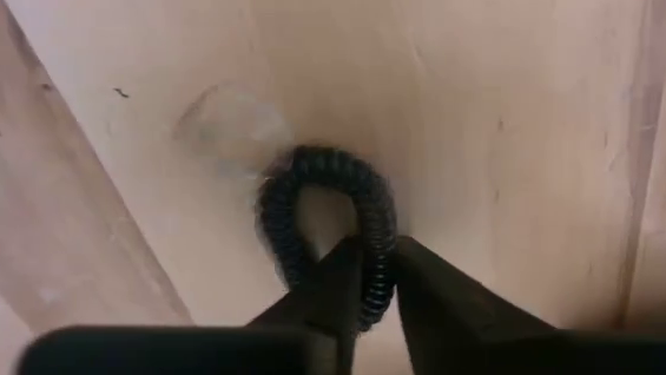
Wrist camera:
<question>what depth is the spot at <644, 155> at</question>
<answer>The spot at <644, 155> sits about 93mm away.</answer>
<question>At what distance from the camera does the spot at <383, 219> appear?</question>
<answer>Maybe 88mm.</answer>
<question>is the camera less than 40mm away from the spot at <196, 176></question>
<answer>No.</answer>
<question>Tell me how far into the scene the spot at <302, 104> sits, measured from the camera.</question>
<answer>It's roughly 82mm from the lens.</answer>
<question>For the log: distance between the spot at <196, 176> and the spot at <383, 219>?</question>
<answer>Roughly 44mm in a straight line.</answer>
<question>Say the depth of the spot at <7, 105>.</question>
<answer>Its depth is about 76mm.</answer>
